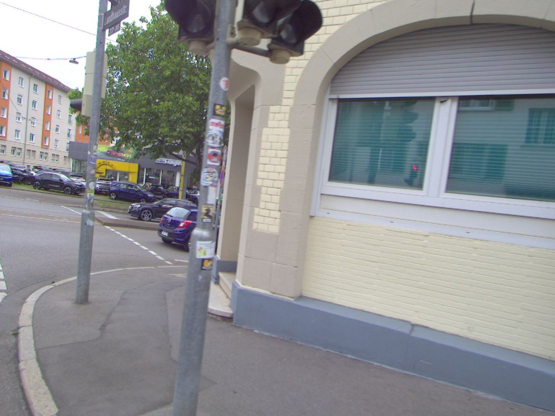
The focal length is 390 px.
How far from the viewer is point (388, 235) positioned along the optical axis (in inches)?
155

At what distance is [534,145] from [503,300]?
1.27m

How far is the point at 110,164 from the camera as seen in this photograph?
41.7m

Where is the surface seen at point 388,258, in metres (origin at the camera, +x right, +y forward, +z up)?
(1.07, 3.94, -0.48)

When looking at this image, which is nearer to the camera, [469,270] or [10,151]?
[469,270]

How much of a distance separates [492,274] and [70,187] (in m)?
33.0

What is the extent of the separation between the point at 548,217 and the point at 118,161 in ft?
143

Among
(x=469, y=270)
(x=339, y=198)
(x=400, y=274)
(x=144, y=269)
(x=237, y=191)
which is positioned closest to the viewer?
(x=469, y=270)

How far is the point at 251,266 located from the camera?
4339mm

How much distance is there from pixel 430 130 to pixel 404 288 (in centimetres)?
145

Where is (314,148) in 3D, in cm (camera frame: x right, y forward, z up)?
(38, 415, 59)

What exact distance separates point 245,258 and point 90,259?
6.83 feet

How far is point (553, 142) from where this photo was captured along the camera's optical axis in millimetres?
3437

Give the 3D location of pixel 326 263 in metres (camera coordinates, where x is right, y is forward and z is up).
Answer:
(0.51, 4.22, -0.57)

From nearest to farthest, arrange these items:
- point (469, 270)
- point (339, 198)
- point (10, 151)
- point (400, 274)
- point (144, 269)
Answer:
point (469, 270), point (400, 274), point (339, 198), point (144, 269), point (10, 151)

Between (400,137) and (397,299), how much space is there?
4.92ft

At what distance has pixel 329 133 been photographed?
4.24 m

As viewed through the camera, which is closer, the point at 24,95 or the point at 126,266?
the point at 126,266

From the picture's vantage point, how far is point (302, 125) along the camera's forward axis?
409 cm

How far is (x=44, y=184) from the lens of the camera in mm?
30254

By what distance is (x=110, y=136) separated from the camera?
87.0 ft

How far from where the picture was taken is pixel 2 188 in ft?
87.9
